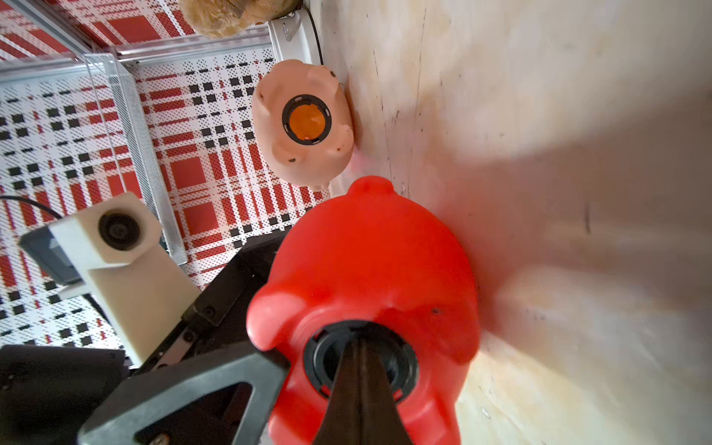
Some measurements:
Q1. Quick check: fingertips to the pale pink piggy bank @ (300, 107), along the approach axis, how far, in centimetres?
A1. 19.1 cm

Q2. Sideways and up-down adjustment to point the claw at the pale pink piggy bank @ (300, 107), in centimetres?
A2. left by 5.6 cm, then up by 7.1 cm

